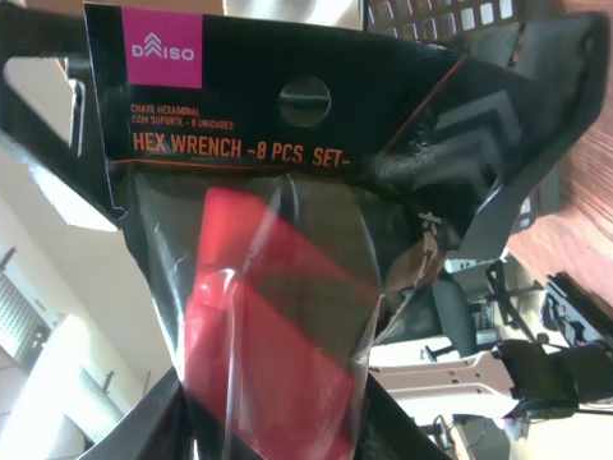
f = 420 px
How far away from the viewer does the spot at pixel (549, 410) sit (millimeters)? 483 mm
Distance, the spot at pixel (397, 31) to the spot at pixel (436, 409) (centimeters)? 43.2 cm
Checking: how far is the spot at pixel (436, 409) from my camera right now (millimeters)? 474 mm
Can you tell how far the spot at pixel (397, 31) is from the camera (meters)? 0.489 m
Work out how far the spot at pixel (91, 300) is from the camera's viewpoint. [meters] 2.794 m
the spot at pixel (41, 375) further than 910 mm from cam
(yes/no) Yes
